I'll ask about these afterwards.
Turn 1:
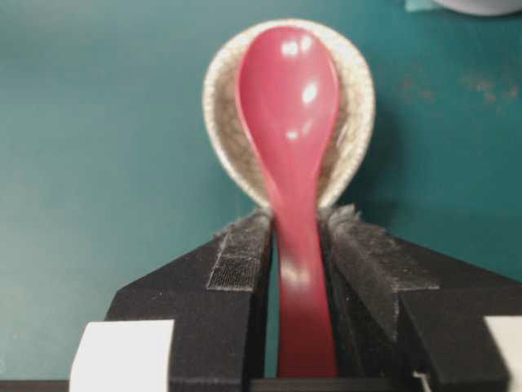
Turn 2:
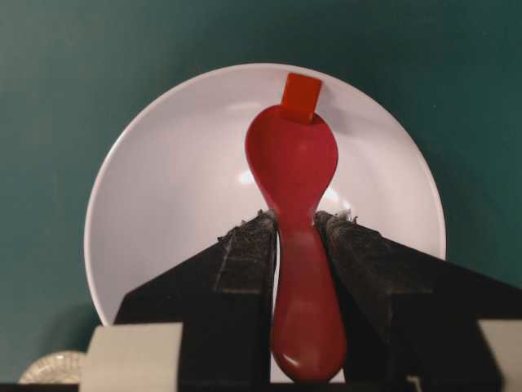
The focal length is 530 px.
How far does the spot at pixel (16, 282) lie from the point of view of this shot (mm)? 295 millimetres.
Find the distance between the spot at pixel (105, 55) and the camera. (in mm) 287 millimetres.
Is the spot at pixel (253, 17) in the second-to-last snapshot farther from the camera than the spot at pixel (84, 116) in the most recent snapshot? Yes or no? No.
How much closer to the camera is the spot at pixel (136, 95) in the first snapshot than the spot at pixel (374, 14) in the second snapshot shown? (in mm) 53 millimetres.
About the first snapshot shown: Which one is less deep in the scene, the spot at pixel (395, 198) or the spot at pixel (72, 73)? The spot at pixel (395, 198).
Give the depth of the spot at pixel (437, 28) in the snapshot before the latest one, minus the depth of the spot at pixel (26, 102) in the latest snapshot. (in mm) -48 millimetres.
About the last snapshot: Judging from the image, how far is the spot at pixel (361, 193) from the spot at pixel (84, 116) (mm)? 154 millimetres.
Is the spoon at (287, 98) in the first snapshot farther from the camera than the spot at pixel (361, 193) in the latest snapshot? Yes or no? No.
